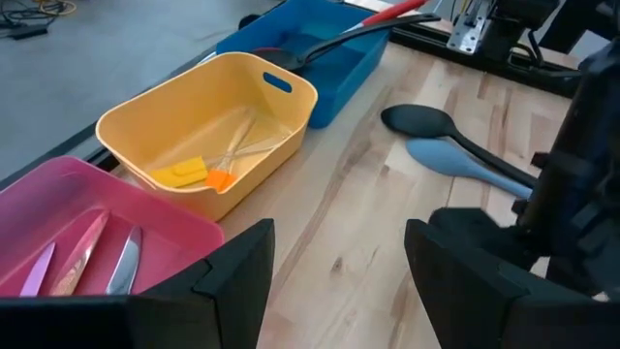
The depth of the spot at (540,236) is 21.8cm.
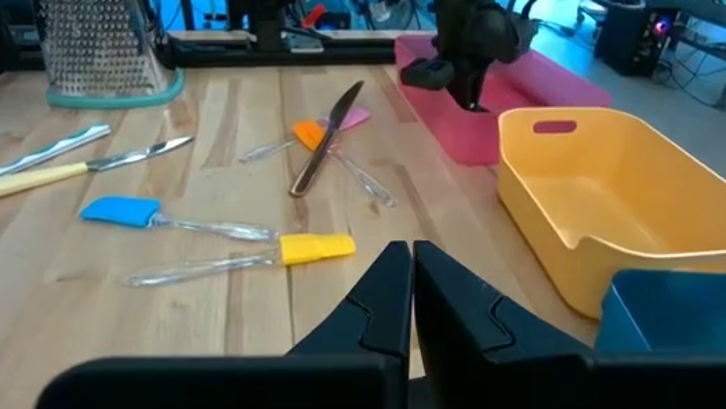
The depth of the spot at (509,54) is 47.3cm.
